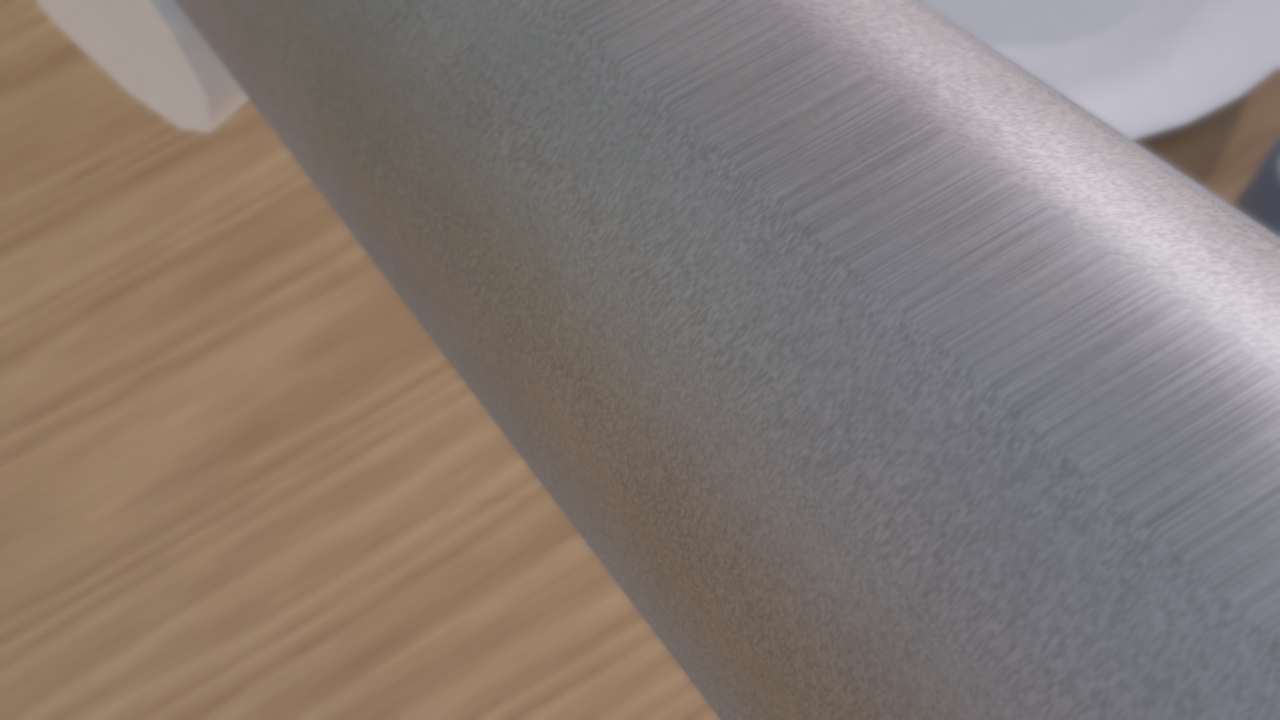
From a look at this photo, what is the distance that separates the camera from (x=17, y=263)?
1.696 feet

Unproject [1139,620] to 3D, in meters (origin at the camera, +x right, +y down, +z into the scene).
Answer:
(0.035, 0.018, 0.141)

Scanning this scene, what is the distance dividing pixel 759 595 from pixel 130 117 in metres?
0.40

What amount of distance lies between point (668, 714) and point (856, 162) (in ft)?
1.02

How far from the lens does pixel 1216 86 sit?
0.52m

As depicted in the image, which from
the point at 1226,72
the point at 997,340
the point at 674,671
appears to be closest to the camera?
the point at 997,340

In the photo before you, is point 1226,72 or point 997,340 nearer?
point 997,340

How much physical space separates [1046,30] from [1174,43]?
33 mm

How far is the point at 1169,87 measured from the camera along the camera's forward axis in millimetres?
520

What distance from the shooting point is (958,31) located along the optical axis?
216 mm

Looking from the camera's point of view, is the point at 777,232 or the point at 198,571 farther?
the point at 198,571

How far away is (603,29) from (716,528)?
0.06m

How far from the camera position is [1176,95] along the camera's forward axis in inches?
20.35

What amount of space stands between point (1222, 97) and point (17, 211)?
309 mm

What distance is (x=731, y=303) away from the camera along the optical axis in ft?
0.59

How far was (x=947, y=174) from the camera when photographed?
17.9 cm

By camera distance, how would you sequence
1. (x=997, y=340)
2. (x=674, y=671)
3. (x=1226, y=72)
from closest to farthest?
(x=997, y=340)
(x=674, y=671)
(x=1226, y=72)

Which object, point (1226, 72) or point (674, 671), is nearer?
point (674, 671)

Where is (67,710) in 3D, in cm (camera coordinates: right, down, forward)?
(-13.5, 8.2, 47.7)

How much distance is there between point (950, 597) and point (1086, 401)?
0.02m

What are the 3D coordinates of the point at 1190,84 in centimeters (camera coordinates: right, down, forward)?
(14.1, -7.1, 51.9)

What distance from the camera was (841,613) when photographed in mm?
161

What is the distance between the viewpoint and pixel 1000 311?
0.16m
